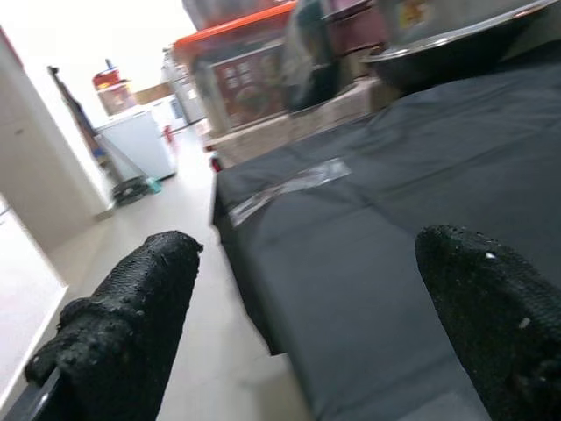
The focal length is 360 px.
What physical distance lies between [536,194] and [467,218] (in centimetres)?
6.3

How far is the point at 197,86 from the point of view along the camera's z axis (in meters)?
1.02

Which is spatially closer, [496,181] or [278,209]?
[496,181]

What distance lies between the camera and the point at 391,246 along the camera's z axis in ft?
1.01

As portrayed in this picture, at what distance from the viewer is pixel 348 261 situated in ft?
1.01

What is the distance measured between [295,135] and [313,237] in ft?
2.43

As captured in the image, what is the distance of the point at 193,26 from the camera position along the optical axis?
104.8 centimetres

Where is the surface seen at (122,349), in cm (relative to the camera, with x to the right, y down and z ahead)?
(-2.8, 2.3, 6.1)

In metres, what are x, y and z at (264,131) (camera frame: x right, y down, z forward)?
(-0.059, -0.233, 1.037)

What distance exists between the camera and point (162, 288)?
0.08 metres

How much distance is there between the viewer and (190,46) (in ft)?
3.16

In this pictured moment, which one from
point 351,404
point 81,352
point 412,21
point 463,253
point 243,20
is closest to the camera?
point 81,352

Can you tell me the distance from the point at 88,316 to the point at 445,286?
7.7 centimetres

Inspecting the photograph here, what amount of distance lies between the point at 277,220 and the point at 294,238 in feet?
0.18

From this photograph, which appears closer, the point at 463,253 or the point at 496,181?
the point at 463,253

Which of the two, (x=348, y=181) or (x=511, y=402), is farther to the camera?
(x=348, y=181)

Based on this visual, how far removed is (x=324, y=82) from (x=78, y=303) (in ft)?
3.57

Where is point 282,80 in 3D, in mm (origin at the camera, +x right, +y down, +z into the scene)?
(-5, -376, 1023)

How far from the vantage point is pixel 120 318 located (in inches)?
2.47

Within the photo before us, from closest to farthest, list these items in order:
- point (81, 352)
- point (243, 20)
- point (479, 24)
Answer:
point (81, 352) < point (479, 24) < point (243, 20)

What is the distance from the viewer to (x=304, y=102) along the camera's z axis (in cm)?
104.0

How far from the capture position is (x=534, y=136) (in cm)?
40.7

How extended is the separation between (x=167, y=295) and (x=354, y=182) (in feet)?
1.28
